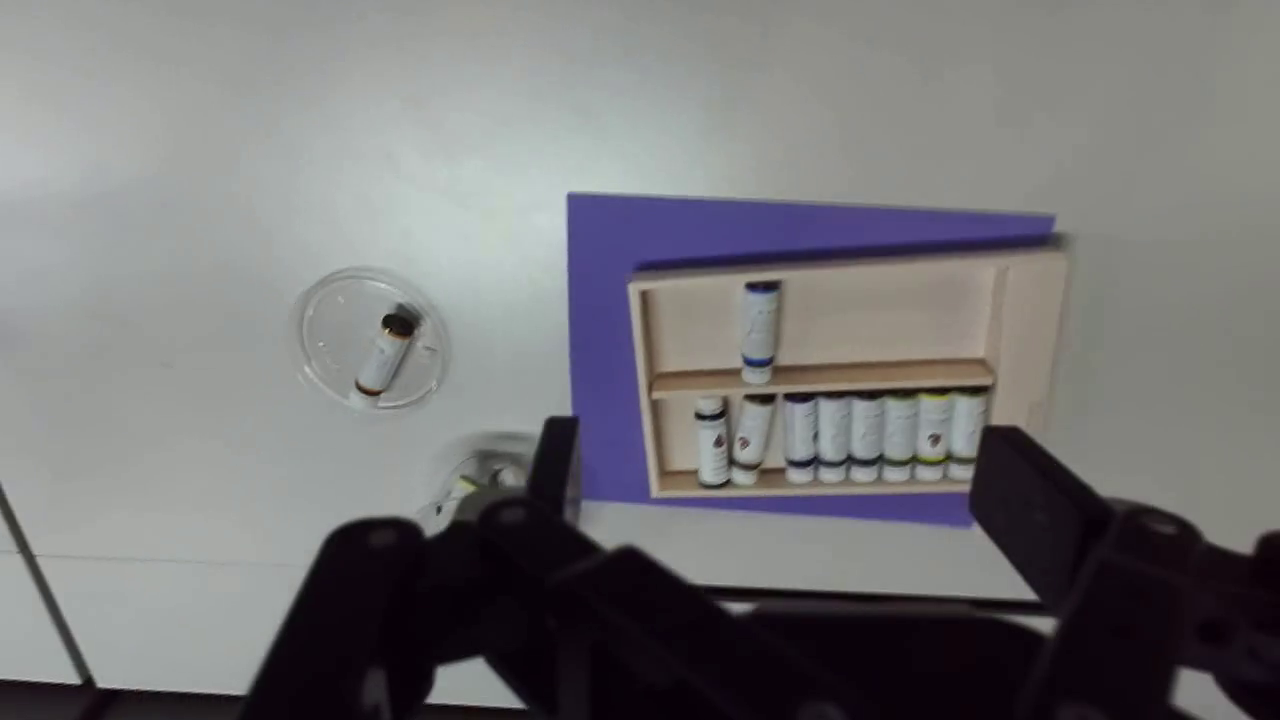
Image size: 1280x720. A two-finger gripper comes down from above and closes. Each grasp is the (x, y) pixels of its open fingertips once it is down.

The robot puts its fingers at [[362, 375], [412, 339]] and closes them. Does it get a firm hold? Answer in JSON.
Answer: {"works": false, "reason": "finger_hits_object"}

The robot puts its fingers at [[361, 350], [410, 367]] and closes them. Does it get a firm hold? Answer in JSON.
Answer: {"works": true}

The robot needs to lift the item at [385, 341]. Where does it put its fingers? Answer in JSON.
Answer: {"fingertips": [[362, 342], [415, 368]]}

